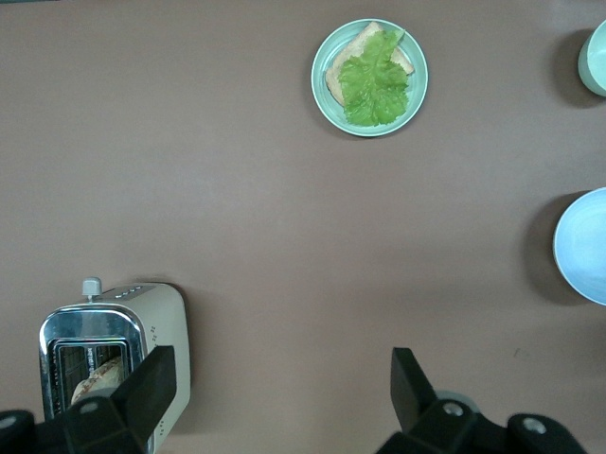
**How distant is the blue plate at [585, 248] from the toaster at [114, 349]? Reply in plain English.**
The toaster at [114, 349] and the blue plate at [585, 248] are 0.784m apart.

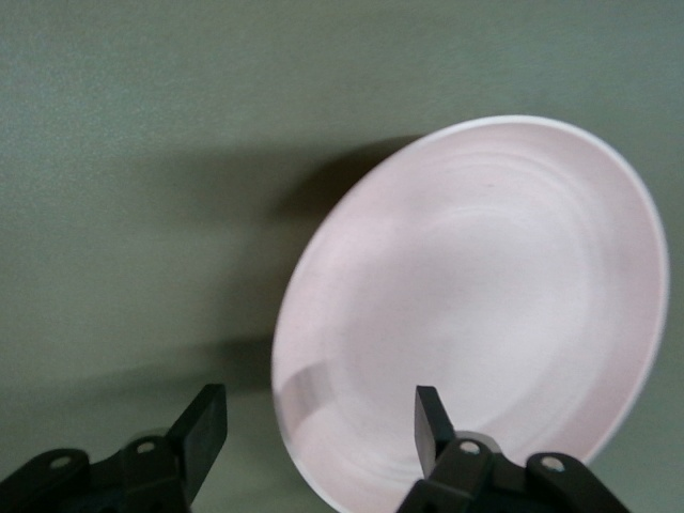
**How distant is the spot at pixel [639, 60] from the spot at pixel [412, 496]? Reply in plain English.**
The spot at pixel [412, 496] and the spot at pixel [639, 60] are 0.226m apart.

